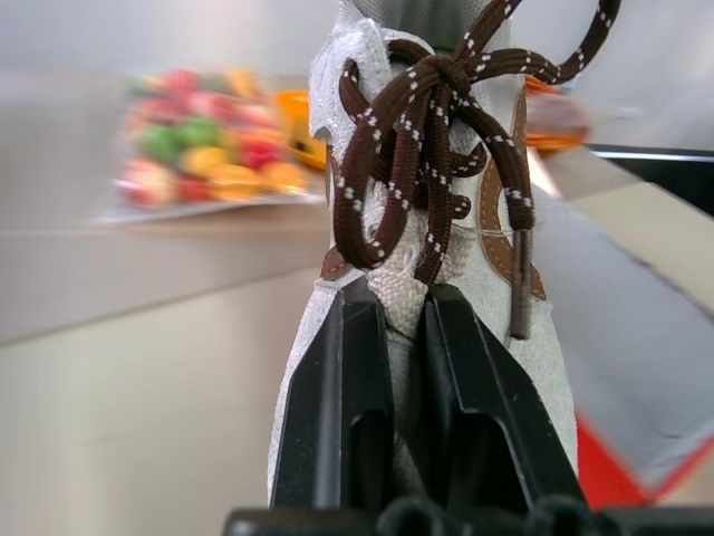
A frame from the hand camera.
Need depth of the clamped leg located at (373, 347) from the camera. I don't see any clamped leg in this image.
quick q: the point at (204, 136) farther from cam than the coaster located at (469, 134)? No coaster in view, so I can't say.
Of the two, the point at (165, 316) and the shoe located at (546, 380), which one is farther back? the point at (165, 316)
